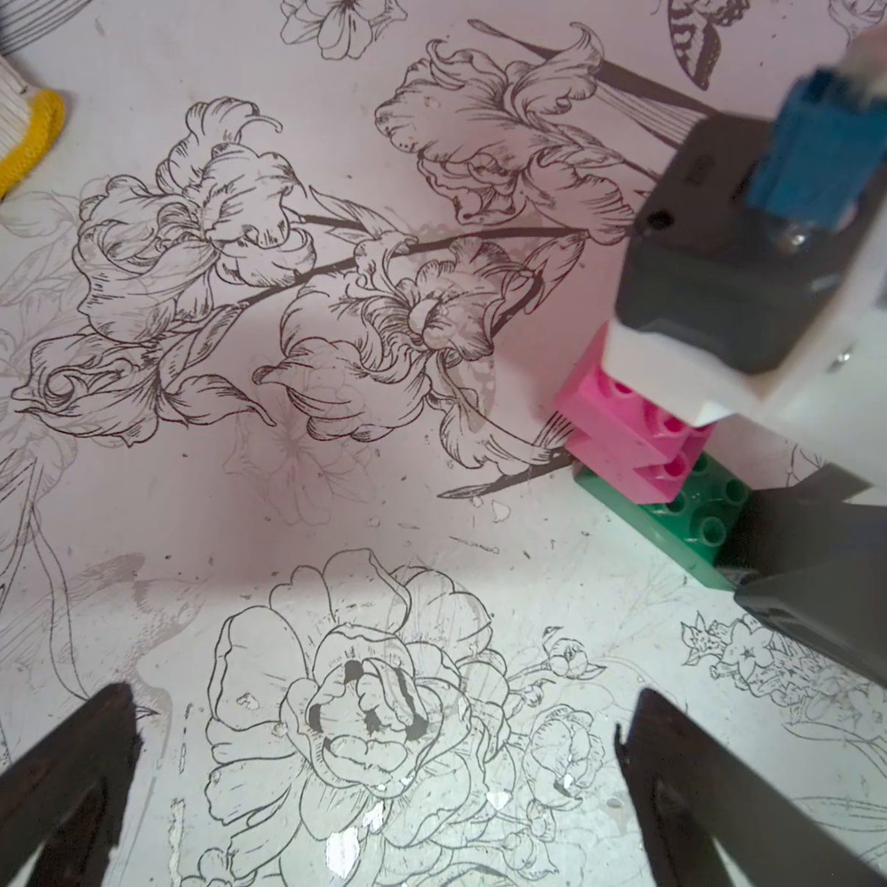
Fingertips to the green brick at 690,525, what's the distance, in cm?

13.2 centimetres from the fingertips.

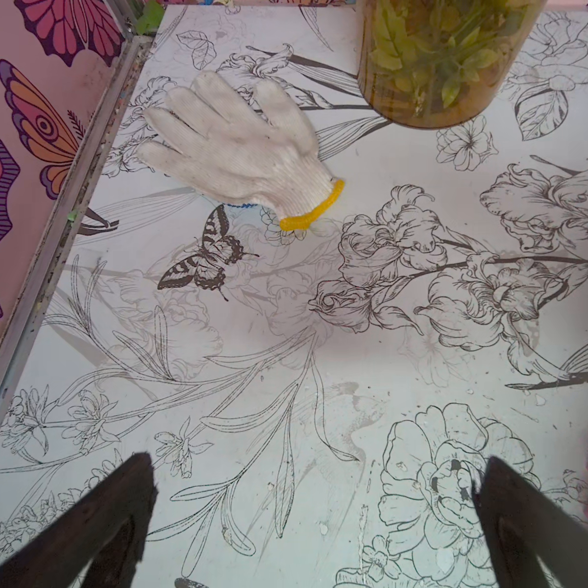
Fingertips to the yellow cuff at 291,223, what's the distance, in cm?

20.6 centimetres from the fingertips.

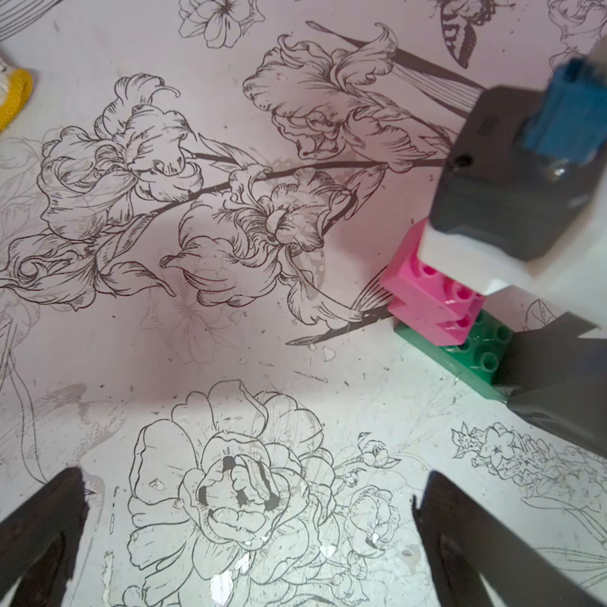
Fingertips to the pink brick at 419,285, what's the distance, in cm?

9.6 centimetres from the fingertips.

